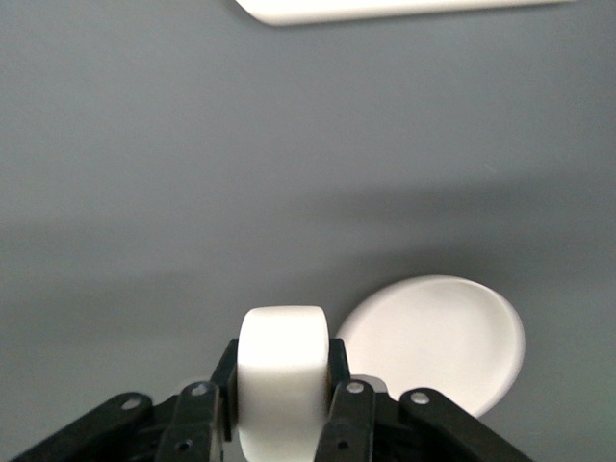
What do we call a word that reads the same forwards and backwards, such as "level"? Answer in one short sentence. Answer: It is called a palindrome.
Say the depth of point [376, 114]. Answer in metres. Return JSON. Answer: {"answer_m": 0.333}
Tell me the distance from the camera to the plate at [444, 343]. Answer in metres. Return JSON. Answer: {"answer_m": 0.416}
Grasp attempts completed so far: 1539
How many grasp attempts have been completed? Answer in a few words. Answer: 1539 grasp attempts
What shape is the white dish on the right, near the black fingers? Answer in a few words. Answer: Round, like a disc
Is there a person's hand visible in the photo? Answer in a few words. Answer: No, there isn't one
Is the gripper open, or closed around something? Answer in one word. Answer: Closed
